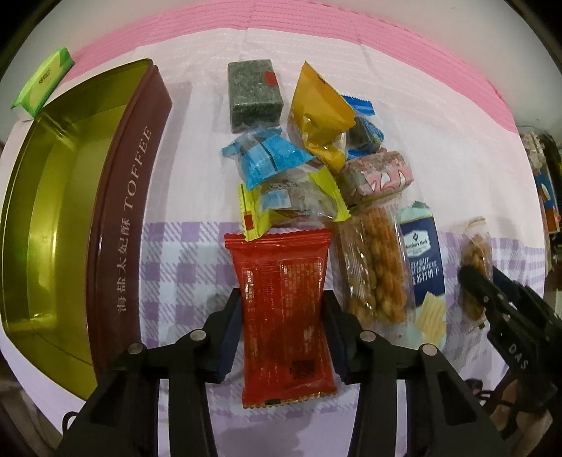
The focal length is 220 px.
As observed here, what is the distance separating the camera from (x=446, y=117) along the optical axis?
6.85 inches

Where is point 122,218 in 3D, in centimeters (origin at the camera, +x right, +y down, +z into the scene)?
(-8.9, -1.1, 9.6)

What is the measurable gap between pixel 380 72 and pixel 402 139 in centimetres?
9.0

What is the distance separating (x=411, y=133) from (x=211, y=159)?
7.01 inches

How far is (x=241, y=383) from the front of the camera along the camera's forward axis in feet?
0.363

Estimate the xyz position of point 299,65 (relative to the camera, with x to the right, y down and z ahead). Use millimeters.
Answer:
(15, -153, 148)

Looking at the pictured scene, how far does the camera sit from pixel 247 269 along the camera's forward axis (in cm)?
10.6

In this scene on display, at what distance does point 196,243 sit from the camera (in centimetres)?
11.7

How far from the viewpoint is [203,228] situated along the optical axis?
0.390 feet

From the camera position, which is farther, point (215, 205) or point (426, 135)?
point (426, 135)

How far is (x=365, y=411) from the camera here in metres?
0.040

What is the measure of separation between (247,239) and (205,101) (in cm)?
11.4

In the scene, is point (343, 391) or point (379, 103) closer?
point (343, 391)

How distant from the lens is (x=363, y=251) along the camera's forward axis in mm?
116

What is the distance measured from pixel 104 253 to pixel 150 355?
0.056 meters

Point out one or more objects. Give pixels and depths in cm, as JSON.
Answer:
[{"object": "toffee tin", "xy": [130, 225], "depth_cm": 10.5}, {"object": "red packet", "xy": [285, 316], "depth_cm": 10.5}]

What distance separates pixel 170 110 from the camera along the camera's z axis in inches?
5.09

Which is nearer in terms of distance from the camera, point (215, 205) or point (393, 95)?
point (215, 205)
